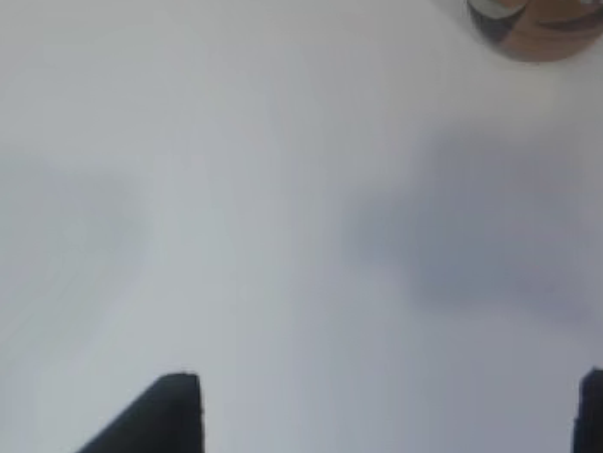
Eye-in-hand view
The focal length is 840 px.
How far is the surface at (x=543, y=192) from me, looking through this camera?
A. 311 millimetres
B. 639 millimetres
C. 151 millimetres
A

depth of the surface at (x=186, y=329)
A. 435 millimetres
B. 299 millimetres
B

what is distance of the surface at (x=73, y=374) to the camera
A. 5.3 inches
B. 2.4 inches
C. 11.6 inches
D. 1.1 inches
C

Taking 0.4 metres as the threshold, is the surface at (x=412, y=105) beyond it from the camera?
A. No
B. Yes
A

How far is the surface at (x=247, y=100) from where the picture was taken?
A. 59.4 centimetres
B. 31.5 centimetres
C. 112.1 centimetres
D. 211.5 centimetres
B

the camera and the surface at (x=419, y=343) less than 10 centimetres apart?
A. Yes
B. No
B

